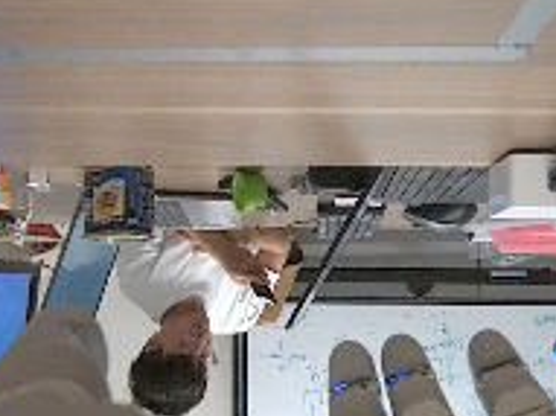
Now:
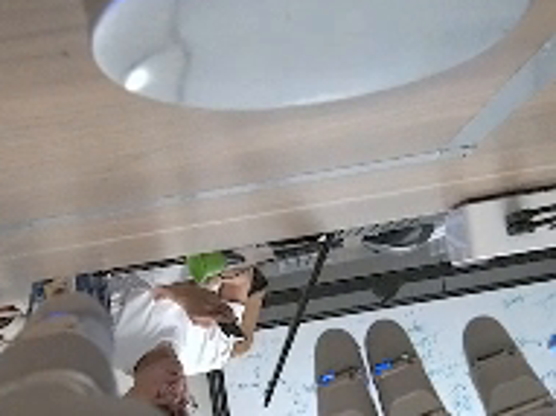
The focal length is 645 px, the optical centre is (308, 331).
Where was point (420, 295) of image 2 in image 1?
[453, 297]
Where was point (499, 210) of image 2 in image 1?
[544, 164]
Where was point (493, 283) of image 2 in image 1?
[528, 299]
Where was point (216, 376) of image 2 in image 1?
[241, 339]
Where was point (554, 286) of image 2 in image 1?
out of view
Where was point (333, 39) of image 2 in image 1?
out of view
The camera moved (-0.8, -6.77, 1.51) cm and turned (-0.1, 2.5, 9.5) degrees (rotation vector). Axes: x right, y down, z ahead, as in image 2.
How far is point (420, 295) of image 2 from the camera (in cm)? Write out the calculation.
Match in image 1: (453, 297)
Lens distortion: small
With the camera's turn undone = (453, 297) rotated by (0.1, -2.5, -9.5) degrees = (416, 275)
Disparity in y = 275 − 295 = -20 px
Pixels from centre = 275 − 331 = -56 px
Depth = (focal length × move down − pixels from centre × move ahead) ÷ disparity = (645 × (-6.77) − (-56) × 1.51) ÷ (-20) = (-4366.65 − (-84.56)) ÷ (-20) = -4282.09 ÷ (-20) = 214.1 cm
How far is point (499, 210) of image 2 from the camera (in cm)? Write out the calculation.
Match in image 1: (544, 164)
Lens distortion: small, but non-square pixels can throw off triangulation
Depth by eye ≈ 54.1 cm
